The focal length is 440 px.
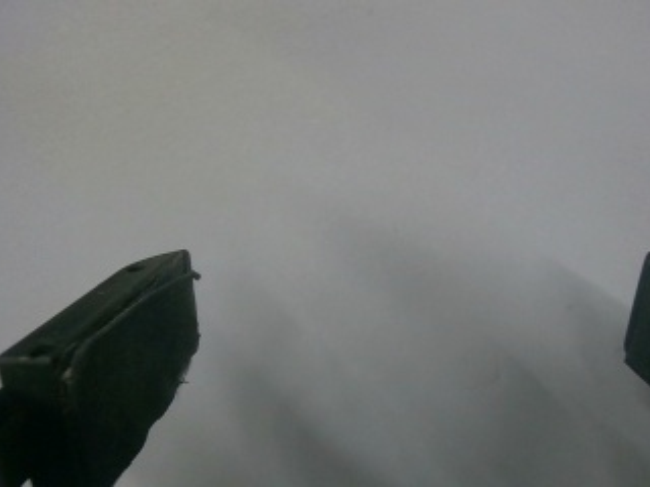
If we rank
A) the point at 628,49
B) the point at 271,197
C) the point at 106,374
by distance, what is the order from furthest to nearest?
1. the point at 628,49
2. the point at 271,197
3. the point at 106,374

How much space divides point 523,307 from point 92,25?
25.5cm

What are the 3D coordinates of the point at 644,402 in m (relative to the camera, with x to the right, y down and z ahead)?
(0.081, 0.041, 0.105)

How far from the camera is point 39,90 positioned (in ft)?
0.706

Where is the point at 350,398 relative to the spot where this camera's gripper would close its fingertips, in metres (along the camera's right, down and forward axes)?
(-0.012, 0.035, 0.006)

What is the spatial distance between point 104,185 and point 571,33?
0.210 metres

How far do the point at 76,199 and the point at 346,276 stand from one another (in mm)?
108

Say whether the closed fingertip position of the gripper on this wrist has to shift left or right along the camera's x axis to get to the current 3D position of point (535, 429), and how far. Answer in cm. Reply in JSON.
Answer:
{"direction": "right", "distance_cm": 3.3}

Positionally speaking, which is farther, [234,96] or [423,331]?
[234,96]

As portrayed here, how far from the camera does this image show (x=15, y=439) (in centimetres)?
5.8

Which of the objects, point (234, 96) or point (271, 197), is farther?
point (234, 96)

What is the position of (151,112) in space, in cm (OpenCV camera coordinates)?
(-7.4, -5.6, 19.6)

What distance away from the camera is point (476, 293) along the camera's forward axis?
12.8 centimetres

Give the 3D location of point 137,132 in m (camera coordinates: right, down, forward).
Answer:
(-0.077, -0.046, 0.189)

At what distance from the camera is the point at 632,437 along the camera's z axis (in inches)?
3.98

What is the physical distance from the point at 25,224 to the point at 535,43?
22.0 centimetres

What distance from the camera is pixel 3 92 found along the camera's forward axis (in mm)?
218

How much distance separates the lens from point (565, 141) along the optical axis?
6.15 inches

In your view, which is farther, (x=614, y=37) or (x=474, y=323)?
(x=614, y=37)

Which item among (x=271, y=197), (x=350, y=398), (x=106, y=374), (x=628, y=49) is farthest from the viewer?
(x=628, y=49)

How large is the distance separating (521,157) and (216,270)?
4.47 inches

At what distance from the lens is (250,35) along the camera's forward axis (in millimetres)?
221

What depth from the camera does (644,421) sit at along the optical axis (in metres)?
0.102

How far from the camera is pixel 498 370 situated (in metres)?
0.115

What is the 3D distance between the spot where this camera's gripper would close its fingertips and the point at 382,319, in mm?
23

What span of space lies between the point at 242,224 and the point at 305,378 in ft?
0.195

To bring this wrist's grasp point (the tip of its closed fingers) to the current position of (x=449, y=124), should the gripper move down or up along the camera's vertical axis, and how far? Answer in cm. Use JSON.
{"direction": "up", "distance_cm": 5.3}
